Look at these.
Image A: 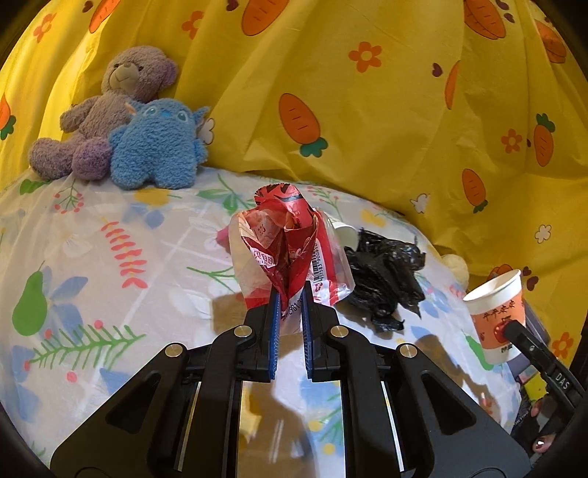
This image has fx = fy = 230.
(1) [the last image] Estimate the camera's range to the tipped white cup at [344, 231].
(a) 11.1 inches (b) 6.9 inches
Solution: (a)
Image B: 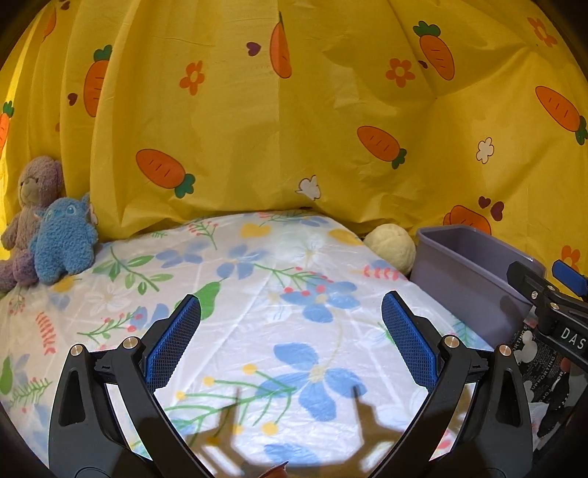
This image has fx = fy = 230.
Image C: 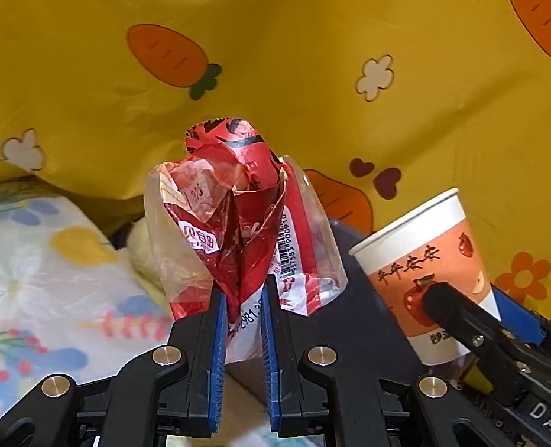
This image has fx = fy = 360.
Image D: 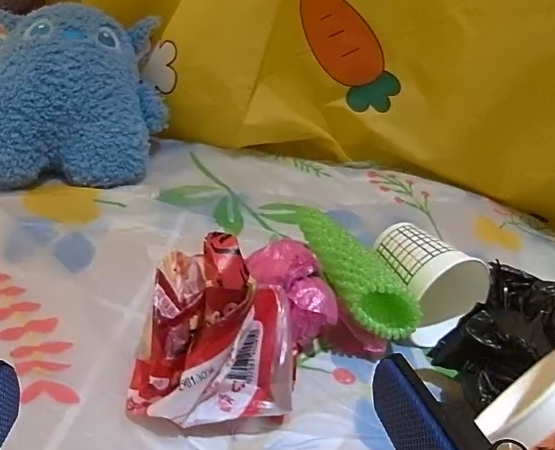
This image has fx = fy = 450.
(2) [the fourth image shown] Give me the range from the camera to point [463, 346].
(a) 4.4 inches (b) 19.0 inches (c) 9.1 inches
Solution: (c)
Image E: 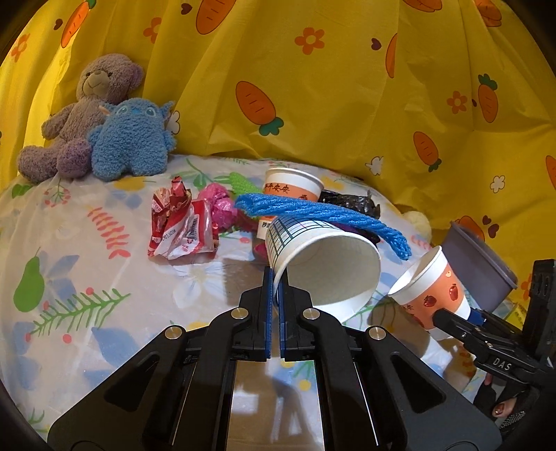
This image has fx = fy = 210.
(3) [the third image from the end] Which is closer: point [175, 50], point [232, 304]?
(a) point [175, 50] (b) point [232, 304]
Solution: (b)
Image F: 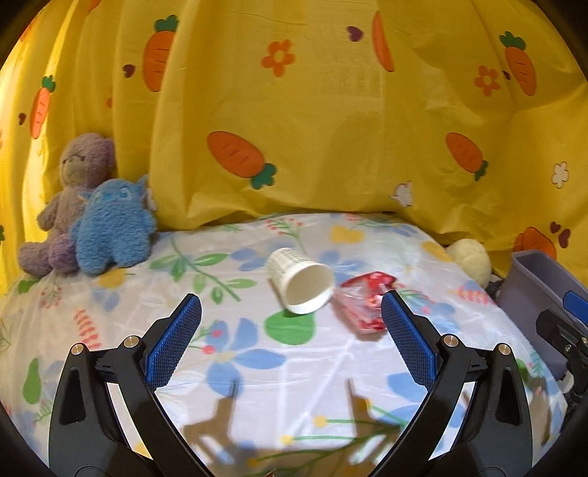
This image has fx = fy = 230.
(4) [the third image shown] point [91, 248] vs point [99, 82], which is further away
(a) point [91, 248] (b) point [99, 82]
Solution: (b)
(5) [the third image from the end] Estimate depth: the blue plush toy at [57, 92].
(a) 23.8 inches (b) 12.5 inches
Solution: (b)
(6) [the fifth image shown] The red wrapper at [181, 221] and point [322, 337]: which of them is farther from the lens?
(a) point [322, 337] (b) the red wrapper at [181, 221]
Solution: (b)
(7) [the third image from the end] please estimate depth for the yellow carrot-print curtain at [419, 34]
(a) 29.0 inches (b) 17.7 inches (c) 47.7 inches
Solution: (b)
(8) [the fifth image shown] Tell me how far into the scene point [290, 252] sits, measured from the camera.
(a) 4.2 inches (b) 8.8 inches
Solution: (a)
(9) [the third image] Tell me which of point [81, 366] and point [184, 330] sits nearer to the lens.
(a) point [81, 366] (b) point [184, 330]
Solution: (b)
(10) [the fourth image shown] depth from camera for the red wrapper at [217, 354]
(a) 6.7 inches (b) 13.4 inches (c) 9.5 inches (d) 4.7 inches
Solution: (a)
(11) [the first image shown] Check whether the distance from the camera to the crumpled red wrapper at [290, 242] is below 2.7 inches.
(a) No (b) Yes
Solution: (a)
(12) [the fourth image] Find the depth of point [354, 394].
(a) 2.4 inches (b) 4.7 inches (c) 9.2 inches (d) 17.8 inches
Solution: (c)
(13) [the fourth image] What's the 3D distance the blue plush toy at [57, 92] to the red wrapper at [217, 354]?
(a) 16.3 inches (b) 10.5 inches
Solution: (b)
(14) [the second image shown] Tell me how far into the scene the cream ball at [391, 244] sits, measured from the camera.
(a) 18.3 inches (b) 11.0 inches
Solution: (a)
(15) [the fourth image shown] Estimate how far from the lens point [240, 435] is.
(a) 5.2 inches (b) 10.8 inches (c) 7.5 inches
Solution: (c)
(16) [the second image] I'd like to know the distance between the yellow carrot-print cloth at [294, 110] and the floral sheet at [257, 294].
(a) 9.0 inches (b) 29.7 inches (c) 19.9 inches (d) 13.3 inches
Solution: (d)
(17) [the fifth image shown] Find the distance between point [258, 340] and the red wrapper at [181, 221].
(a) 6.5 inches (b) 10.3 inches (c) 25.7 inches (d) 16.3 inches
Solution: (a)
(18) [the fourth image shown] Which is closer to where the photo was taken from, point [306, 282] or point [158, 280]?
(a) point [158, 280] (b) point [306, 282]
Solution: (a)
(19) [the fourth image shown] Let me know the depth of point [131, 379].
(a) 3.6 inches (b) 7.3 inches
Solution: (b)
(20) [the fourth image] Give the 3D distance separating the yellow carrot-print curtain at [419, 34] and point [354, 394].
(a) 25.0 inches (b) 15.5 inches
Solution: (b)
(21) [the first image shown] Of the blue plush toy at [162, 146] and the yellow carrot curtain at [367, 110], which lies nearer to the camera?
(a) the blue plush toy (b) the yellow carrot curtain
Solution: (a)
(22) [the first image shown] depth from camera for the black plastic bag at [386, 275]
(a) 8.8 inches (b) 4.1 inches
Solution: (a)
